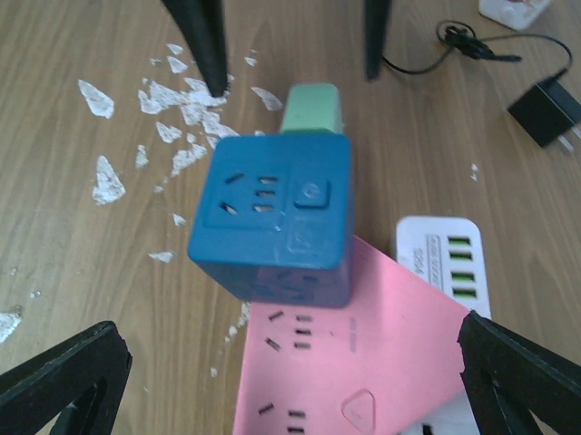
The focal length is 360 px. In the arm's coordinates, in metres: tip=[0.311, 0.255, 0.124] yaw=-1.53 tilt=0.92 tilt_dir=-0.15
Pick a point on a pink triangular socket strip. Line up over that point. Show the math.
Pink triangular socket strip: pixel (368, 367)
Where the gripper would land: (254, 358)
Error right in the image ≈ 0.050 m
Error up in the image ≈ -0.004 m
Image right, in the arm's axes = (cos(yaw), sin(yaw)) = (cos(-1.53), sin(-1.53)) = (0.041, -0.999)
Image up, in the arm's axes = (-sin(yaw), cos(yaw)) = (0.999, 0.041)
Move = error right × image right + error up × image up = 0.050 × (0.041, -0.999) + (-0.004) × (0.999, 0.041) = (-0.002, -0.050) m
Target = tip + move = (0.311, 0.255) + (-0.002, -0.050) = (0.309, 0.205) m
Length of the move = √((-0.002)² + (-0.050)²) = 0.050 m
Lined up before the move (within 0.02 m)? 0.050 ≥ 0.02, so no
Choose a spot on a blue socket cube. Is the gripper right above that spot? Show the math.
Blue socket cube: pixel (275, 222)
Where the gripper would land: (254, 358)
Error right in the image ≈ -0.001 m
Error up in the image ≈ 0.045 m
Image right, in the arm's axes = (cos(yaw), sin(yaw)) = (cos(-1.53), sin(-1.53)) = (0.041, -0.999)
Image up, in the arm's axes = (-sin(yaw), cos(yaw)) = (0.999, 0.041)
Move = error right × image right + error up × image up = -0.001 × (0.041, -0.999) + 0.045 × (0.999, 0.041) = (0.045, 0.003) m
Target = tip + move = (0.311, 0.255) + (0.045, 0.003) = (0.356, 0.258) m
Length of the move = √(0.045² + 0.003²) = 0.045 m
Lined up (within 0.02 m)? 0.045 ≥ 0.02, so no
